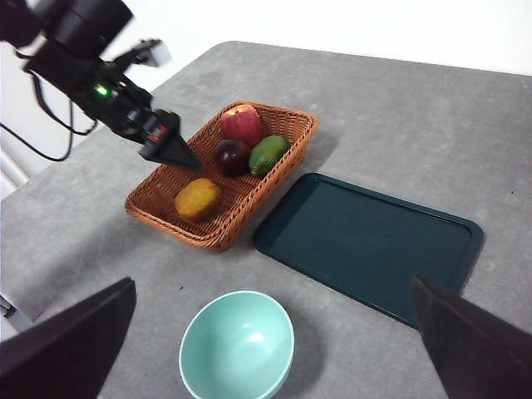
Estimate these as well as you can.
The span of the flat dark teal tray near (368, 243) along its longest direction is 27.0 centimetres.
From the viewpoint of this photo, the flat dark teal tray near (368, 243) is 48.8 centimetres away.
